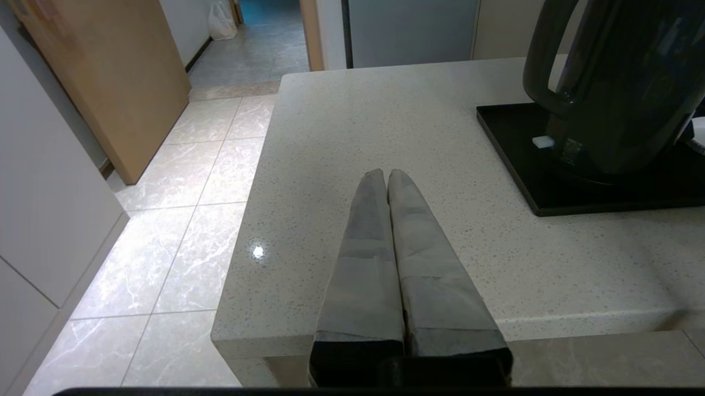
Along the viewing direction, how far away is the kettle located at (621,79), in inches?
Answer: 14.2 in
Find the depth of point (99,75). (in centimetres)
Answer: 177.0 cm
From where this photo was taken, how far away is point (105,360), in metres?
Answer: 1.248 m
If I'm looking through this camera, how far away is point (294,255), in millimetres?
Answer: 404 mm
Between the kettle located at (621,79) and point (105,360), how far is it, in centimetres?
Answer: 158.7 cm
